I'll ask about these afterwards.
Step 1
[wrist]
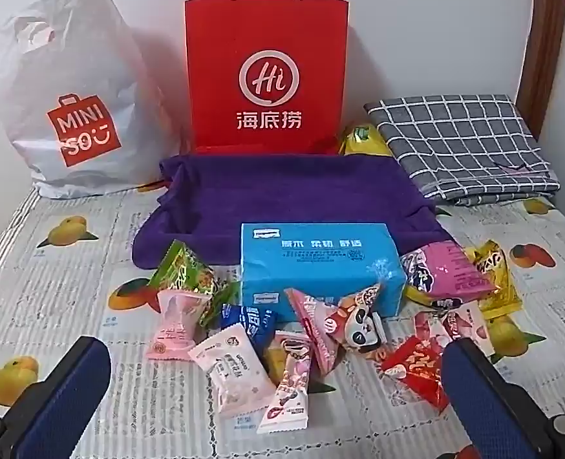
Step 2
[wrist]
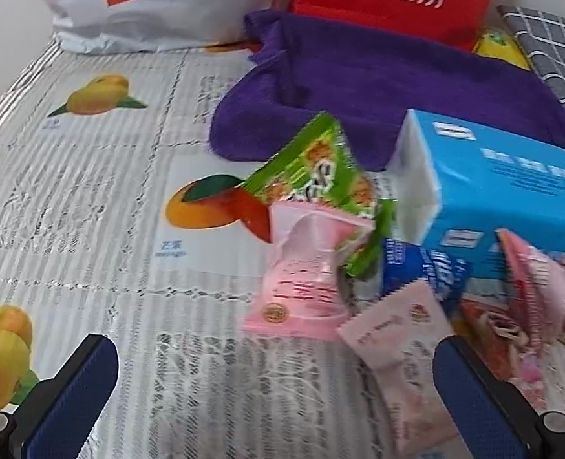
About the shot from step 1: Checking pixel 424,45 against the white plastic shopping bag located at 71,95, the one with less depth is the white plastic shopping bag located at 71,95.
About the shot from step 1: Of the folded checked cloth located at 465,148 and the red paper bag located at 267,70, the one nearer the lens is the red paper bag.
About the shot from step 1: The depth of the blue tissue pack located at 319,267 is 357 millimeters.
